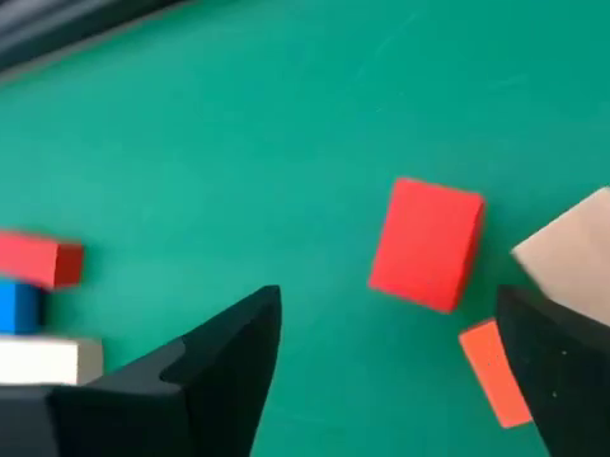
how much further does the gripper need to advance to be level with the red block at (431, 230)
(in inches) 1 in ahead.
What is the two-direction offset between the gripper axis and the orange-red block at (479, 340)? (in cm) Shift 3 cm right and 2 cm down.
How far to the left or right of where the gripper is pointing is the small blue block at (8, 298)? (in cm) Probably 21 cm left.
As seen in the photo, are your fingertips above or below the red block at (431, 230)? In the photo, the fingertips are below the red block at (431, 230).
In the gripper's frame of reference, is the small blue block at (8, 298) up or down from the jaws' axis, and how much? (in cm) Shift 6 cm down.
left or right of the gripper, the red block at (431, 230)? Right for the red block at (431, 230).
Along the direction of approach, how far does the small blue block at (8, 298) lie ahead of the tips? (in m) Roughly 0.11 m ahead of the tips.
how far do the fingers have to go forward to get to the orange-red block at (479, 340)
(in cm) 1 cm in the pointing direction.
